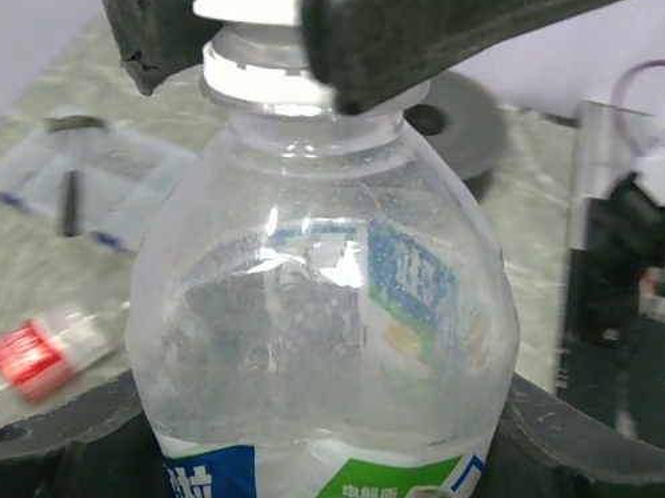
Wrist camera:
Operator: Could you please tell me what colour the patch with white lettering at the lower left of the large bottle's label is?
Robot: Dark blue
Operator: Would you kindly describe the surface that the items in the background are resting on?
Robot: They are resting on a pale, greyish-green surface with a mottled look.
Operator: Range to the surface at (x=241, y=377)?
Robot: Approximately 7.8 centimeters.
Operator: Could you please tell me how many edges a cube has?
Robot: Twelve edges
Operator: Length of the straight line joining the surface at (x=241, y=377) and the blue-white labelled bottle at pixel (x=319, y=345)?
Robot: Approximately 1.2 centimeters.
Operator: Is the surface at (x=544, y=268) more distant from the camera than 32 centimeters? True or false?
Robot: True.
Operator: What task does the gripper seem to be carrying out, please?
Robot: Grasping a plastic bottle
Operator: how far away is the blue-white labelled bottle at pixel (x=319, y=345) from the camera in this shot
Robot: Approximately 7.5 centimeters.
